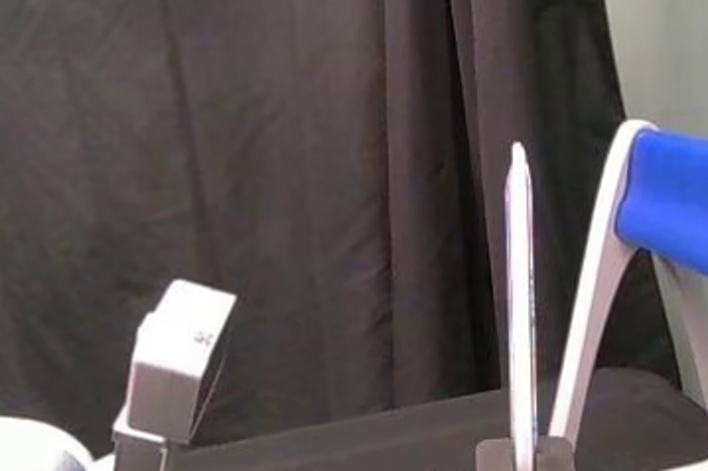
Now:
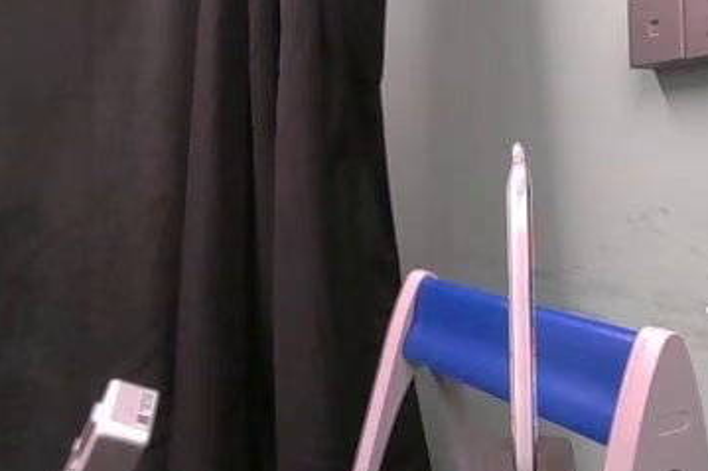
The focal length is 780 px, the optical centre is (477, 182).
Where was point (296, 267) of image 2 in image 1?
[503, 132]
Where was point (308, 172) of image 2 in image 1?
[509, 21]
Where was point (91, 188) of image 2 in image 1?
[297, 63]
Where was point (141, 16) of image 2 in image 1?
out of view
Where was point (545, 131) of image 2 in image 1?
out of view
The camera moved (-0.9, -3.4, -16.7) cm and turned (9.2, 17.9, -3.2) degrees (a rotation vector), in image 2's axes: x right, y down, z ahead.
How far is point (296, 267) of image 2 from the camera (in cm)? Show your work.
Match in image 1: (503, 132)
Lens distortion: small
Without the rotation = (503, 132) rotated by (-9.2, -17.9, 3.2) degrees = (252, 254)
Parallax in x = 252 - 296 = -44 px
Pixels from centre = 252 - 477 = -225 px
Depth = (focal length * move right - pixels from centre * move ahead) / parallax = (780 * (-0.9) - (-225) * (-16.7)) / (-44) = (-702 - 3757.5) / (-44) = -4459.5 / (-44) = 101.4 cm
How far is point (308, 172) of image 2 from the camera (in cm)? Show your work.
Match in image 1: (509, 21)
Lens distortion: small
Without the rotation = (509, 21) rotated by (-9.2, -17.9, 3.2) degrees = (267, 141)
Parallax in x = 267 - 308 = -41 px
Pixels from centre = 267 - 477 = -210 px
Depth = (focal length * move right - pixels from centre * move ahead) / parallax = (780 * (-0.9) - (-210) * (-16.7)) / (-41) = (-702 - 3507) / (-41) = -4209 / (-41) = 102.7 cm
